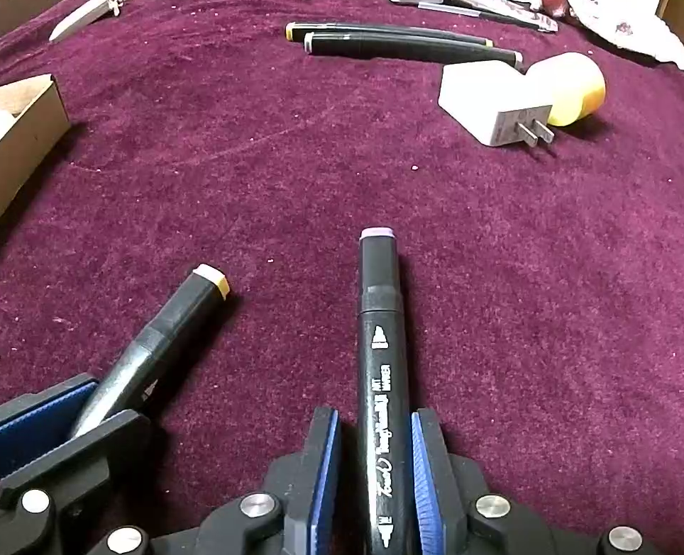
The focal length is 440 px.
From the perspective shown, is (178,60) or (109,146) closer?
(109,146)

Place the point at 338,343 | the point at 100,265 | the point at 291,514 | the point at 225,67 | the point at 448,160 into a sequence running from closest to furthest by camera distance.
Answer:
the point at 291,514 < the point at 338,343 < the point at 100,265 < the point at 448,160 < the point at 225,67

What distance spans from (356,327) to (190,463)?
2.69 inches

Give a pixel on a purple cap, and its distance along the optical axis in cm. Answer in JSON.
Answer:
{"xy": [377, 360], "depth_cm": 11.9}

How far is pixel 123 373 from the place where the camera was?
0.118 meters

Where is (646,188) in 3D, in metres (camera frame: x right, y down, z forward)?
(0.160, -0.051, 0.189)

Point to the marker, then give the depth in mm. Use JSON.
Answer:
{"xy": [159, 345], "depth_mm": 126}

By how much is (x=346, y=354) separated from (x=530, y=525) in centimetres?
8.1

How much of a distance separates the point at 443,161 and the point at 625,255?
9.3cm

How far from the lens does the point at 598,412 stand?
0.396 feet

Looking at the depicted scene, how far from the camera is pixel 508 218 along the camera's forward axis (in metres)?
0.172

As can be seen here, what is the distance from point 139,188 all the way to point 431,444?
0.170 meters

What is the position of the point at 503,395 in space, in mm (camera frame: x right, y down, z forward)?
(50, 36, 126)

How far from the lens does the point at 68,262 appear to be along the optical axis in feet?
0.535

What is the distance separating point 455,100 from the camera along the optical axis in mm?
210

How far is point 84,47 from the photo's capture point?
0.323 meters

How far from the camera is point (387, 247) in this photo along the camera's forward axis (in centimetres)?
14.5

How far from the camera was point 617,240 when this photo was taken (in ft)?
0.543

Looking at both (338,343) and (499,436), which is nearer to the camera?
(499,436)
